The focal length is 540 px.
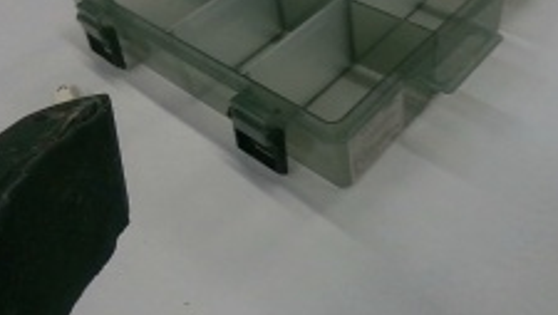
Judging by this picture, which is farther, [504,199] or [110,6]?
[110,6]

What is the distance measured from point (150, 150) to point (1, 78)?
0.11 m

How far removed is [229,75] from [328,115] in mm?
52

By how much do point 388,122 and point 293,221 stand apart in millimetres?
54

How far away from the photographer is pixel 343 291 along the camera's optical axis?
19.1 centimetres

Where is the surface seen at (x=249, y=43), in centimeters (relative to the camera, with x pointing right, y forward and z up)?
(-1.4, 27.5, 5.8)

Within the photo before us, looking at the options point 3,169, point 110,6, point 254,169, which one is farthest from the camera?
point 110,6

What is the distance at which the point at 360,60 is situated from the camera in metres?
0.26

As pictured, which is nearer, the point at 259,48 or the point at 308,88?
the point at 308,88

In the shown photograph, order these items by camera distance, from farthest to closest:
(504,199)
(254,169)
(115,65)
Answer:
1. (115,65)
2. (254,169)
3. (504,199)

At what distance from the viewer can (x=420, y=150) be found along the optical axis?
22.4 centimetres

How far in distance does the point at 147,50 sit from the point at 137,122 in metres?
0.04

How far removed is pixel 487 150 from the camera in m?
0.22

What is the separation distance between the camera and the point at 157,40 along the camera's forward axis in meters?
0.25

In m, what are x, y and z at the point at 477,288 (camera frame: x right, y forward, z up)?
(0.068, 0.181, -0.045)

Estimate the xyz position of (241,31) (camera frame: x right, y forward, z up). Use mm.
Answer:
(-18, 268, 63)

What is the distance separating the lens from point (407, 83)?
8.05 inches

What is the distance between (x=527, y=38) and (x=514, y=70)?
0.085 ft

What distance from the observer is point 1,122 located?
285mm

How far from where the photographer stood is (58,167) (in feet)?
0.25

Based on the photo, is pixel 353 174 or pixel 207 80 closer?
pixel 353 174

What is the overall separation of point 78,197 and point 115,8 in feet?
0.67

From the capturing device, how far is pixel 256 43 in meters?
0.28
